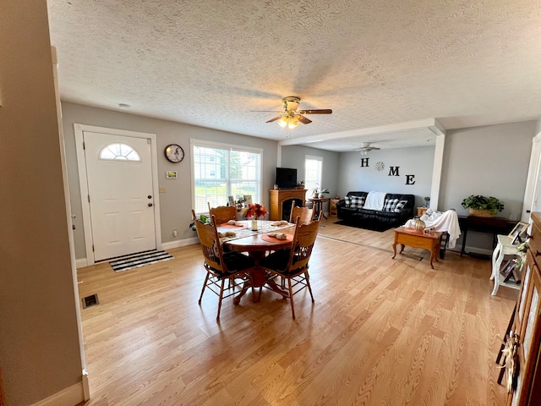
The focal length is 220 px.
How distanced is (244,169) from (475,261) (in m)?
4.68

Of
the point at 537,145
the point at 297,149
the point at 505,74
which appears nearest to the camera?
the point at 505,74

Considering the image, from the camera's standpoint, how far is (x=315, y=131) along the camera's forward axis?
467 centimetres

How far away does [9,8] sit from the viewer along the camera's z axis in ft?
3.29

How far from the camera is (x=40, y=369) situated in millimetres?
1214

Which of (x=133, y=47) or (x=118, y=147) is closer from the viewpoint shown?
(x=133, y=47)

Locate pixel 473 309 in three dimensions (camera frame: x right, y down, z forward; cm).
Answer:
(216, 114, 233)

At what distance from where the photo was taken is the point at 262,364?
163cm

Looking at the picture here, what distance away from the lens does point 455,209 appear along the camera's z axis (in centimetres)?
434

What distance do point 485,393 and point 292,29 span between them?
2.71m

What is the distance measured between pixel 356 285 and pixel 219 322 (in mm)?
1761

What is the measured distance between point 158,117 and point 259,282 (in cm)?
318

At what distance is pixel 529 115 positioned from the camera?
3295mm

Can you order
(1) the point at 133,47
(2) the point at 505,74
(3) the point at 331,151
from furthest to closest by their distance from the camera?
(3) the point at 331,151
(2) the point at 505,74
(1) the point at 133,47

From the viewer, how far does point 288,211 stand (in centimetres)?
609

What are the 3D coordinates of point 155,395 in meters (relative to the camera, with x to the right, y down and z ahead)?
(-0.74, 1.23, 1.40)

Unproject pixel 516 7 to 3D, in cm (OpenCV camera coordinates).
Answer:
(136, -108, 122)

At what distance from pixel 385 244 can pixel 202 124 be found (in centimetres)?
437

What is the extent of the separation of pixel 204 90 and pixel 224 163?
7.56ft

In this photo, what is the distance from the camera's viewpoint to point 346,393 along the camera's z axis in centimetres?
143

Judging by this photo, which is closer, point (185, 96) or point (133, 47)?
point (133, 47)

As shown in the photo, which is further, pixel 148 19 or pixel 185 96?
pixel 185 96

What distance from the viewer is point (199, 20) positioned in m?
1.40
